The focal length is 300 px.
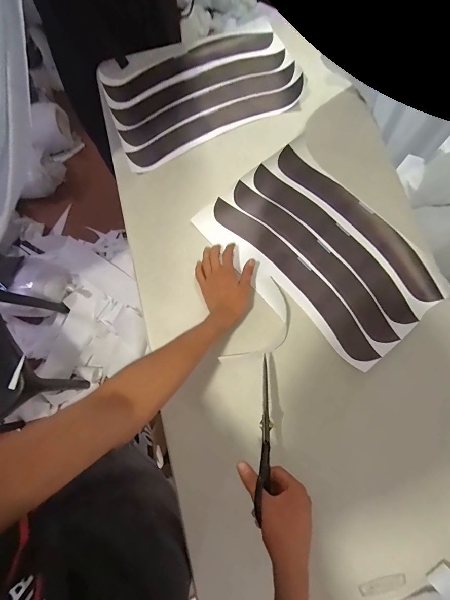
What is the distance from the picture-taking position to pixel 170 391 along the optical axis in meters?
0.389

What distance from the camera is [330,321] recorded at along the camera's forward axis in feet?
1.959

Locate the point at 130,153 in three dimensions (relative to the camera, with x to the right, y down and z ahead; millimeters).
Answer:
(-205, -319, 644)

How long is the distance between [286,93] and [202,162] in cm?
24.4

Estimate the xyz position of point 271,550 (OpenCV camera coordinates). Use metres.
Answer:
(0.055, 0.296, 0.349)

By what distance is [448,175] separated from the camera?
3.264ft

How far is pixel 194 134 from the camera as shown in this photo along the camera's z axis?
672 mm

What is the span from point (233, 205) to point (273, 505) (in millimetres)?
531

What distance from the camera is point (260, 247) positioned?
0.631 metres

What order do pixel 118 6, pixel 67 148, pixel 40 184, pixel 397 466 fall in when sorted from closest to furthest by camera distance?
pixel 397 466, pixel 118 6, pixel 40 184, pixel 67 148

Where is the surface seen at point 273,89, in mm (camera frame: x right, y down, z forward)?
(113, -489, 686)

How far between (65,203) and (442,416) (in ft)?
5.406

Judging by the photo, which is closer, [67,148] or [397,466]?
[397,466]

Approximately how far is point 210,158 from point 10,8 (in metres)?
0.426

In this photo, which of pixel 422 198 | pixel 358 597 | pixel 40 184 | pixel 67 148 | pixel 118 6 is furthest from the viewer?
pixel 67 148

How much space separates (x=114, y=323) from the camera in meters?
1.349

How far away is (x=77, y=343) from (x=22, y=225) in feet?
2.010

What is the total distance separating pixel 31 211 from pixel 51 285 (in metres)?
0.427

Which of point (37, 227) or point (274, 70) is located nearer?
point (274, 70)

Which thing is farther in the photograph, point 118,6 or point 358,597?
point 118,6

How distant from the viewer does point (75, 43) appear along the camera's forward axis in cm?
72.4

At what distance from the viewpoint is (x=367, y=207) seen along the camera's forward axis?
60.6 centimetres

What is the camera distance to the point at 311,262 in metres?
0.610
